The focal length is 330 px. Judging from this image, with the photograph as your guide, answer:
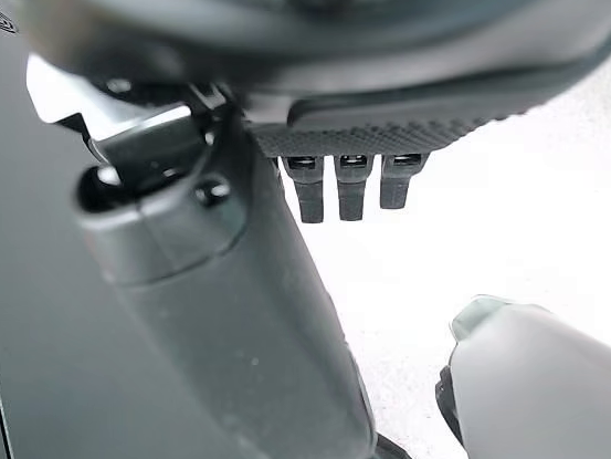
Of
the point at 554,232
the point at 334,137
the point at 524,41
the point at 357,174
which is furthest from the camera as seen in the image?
the point at 554,232

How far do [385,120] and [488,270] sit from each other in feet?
1.588

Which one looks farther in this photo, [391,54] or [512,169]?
[512,169]

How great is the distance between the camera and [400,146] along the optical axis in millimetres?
81

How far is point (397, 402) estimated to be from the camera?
0.492 m

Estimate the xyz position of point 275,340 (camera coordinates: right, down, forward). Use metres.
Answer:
(-0.006, 0.021, 0.062)

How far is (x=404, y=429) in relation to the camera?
0.480 meters

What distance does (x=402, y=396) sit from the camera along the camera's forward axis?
1.608 ft

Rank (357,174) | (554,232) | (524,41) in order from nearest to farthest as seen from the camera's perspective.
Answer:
(524,41) < (357,174) < (554,232)

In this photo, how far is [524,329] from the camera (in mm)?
177

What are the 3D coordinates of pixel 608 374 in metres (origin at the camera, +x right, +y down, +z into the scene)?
(0.124, 0.059, 0.129)

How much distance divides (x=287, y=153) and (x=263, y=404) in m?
0.058

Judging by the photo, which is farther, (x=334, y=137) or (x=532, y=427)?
(x=532, y=427)

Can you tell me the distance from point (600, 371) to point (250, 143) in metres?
0.166

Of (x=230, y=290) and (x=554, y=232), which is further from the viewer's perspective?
(x=554, y=232)

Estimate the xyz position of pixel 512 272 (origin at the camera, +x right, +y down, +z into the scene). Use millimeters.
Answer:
(291, 61, 459)

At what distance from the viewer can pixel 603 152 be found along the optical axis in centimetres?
43.8

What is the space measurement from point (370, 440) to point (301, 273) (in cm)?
5.1

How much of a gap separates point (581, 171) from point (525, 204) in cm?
7.6

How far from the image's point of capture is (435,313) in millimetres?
490

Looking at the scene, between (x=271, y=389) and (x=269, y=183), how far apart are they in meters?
0.041

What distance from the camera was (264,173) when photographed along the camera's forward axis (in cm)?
6.3

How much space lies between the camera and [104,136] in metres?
0.053
